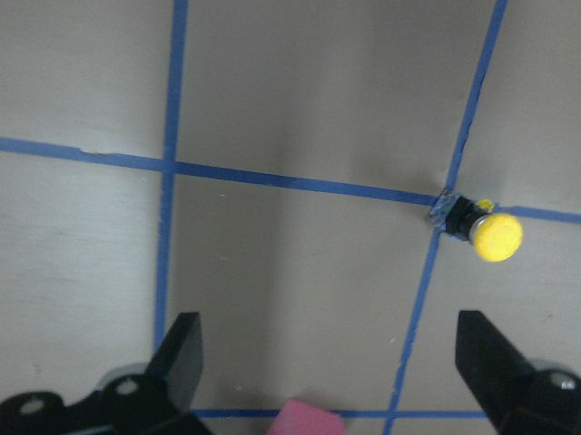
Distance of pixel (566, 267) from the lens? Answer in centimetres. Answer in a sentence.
The camera is 42.5 cm from pixel (566, 267).

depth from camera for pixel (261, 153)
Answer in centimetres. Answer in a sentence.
The camera is 33.8 cm from pixel (261, 153).

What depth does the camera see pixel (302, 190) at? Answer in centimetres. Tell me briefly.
35.3 cm, roughly.

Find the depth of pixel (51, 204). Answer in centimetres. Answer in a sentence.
It's 32.4 cm away.

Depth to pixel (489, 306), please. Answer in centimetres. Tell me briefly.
Around 42.4 cm.

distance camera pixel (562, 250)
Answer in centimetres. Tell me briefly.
Roughly 41.7 cm from the viewpoint.

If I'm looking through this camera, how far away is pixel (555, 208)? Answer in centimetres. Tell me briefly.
About 40.0 cm from the camera.

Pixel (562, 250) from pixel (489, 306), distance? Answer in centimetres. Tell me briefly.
roughly 8.9 cm

